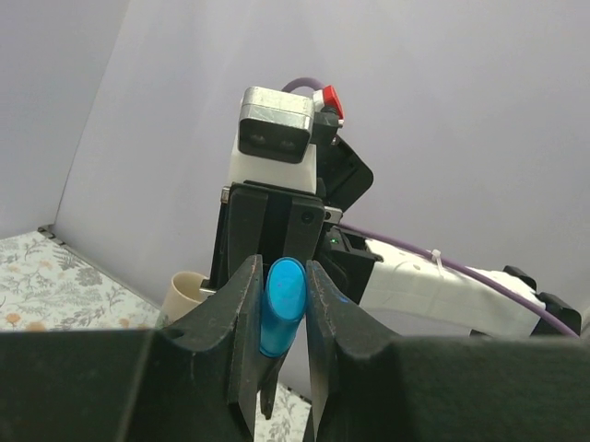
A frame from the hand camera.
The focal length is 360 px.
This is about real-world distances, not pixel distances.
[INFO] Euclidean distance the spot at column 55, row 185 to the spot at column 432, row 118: 79.1 centimetres
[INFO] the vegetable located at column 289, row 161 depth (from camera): no vegetable visible
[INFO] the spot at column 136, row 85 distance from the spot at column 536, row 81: 72.0 centimetres
